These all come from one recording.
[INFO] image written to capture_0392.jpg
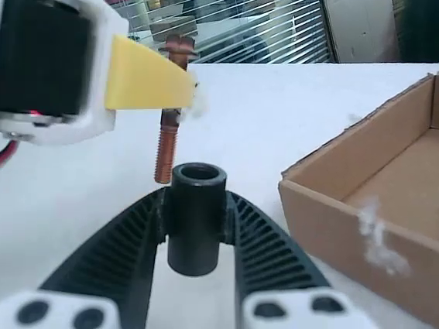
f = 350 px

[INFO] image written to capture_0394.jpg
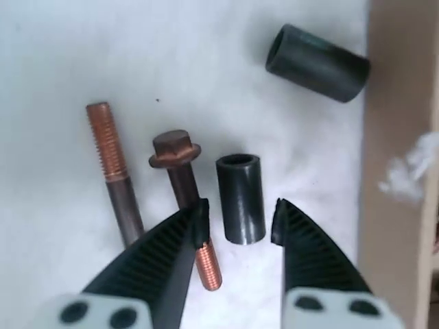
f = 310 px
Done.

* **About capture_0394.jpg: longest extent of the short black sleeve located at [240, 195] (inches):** 1.5
